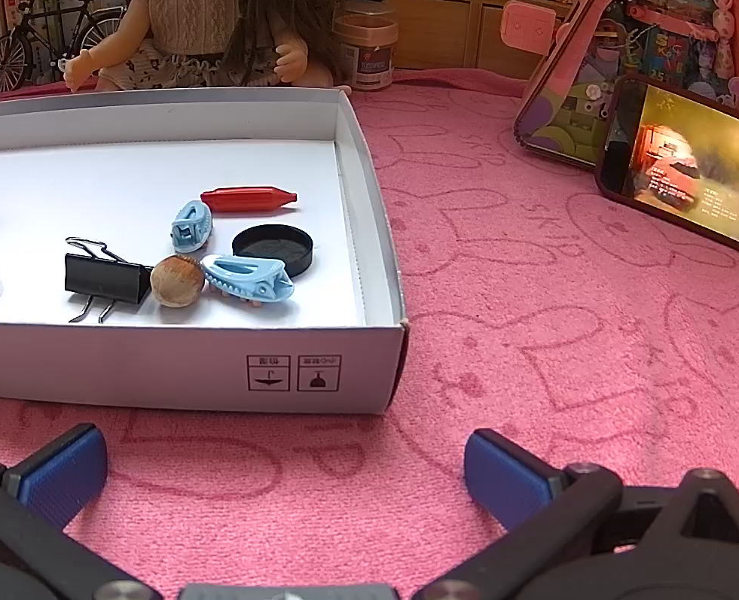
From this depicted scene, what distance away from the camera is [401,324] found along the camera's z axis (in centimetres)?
15.5

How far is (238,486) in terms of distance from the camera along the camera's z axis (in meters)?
0.148

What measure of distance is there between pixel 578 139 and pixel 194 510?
32.9cm

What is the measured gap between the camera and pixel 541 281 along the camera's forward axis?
246mm

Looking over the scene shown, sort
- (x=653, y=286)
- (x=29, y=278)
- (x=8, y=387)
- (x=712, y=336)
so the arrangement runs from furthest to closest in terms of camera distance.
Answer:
(x=653, y=286) → (x=712, y=336) → (x=29, y=278) → (x=8, y=387)

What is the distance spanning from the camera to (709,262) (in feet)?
0.931

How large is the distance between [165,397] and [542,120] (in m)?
0.304

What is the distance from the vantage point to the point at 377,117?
399 mm

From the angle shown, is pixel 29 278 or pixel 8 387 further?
pixel 29 278

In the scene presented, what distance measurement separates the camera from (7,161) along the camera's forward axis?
0.298m

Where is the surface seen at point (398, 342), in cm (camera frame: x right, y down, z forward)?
(0.8, 1.2, 15.5)

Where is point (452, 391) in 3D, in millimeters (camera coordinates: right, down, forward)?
(29, 31, 188)

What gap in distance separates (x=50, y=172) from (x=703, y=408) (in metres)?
0.354

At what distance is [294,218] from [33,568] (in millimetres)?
224

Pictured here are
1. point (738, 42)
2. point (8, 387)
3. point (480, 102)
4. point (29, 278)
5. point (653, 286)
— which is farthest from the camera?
point (480, 102)

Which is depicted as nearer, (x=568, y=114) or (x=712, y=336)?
(x=712, y=336)

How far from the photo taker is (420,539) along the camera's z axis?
142mm

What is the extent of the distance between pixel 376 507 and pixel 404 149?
0.842ft

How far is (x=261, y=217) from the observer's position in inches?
10.38

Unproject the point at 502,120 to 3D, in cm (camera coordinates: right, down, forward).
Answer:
(10.8, -14.1, 42.5)

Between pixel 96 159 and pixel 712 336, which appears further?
pixel 96 159

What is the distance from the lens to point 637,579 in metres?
0.057

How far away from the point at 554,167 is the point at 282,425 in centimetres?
27.6
